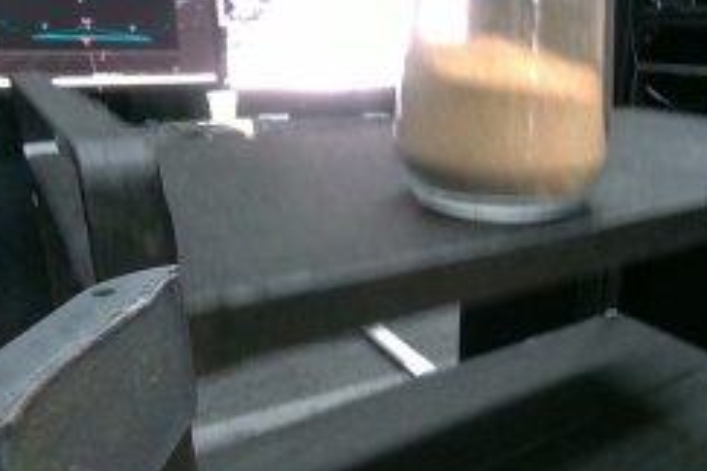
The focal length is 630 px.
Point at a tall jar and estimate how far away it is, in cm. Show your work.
Pixel: (504, 100)
Opposite edges: (409, 60), (604, 64)
Size in the image = sqrt((604 - 409)^2 + (64 - 60)^2) = 195 px
Physical size ≈ 4.7 cm
Depth = focal length * physical size / size in the image = 630 * 4.7 / 195 = 15.2 cm
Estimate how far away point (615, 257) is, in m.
0.172
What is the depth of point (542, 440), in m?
0.315
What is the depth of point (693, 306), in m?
1.227
